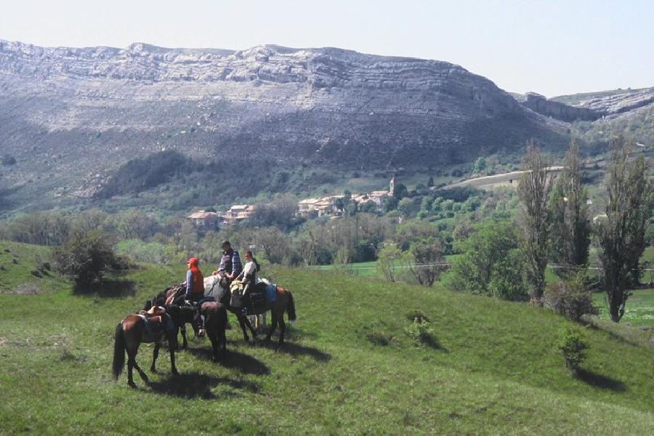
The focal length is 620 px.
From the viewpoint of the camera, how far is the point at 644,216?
45500 mm

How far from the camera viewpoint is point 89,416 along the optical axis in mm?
16375

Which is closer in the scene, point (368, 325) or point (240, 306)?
point (240, 306)

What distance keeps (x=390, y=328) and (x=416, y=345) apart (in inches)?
64.3

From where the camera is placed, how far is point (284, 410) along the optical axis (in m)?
18.6

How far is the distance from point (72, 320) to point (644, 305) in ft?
231

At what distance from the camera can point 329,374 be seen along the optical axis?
70.1 feet

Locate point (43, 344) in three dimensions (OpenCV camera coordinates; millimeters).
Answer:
(-10279, 4605, 22391)

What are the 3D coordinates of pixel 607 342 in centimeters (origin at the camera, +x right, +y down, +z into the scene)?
(1438, 638, 3156)

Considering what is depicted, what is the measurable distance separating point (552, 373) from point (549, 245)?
17.1 meters

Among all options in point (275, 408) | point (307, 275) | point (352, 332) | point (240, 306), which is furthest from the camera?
point (307, 275)

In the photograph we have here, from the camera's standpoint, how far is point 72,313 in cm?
2992

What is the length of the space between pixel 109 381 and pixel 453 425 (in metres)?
10.7

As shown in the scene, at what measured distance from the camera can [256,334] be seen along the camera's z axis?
2427cm

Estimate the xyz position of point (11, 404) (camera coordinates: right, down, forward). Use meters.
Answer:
(-8.42, 4.97, 16.44)

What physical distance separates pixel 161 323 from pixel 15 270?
68.6 feet

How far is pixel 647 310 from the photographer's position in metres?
72.6

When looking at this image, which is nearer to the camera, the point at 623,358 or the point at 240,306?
the point at 240,306

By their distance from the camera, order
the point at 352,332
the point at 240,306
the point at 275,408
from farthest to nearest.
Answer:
1. the point at 352,332
2. the point at 240,306
3. the point at 275,408

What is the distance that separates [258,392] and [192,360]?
304 centimetres

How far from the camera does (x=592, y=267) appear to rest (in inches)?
2384

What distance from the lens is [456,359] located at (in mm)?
27844

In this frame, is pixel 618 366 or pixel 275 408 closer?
pixel 275 408
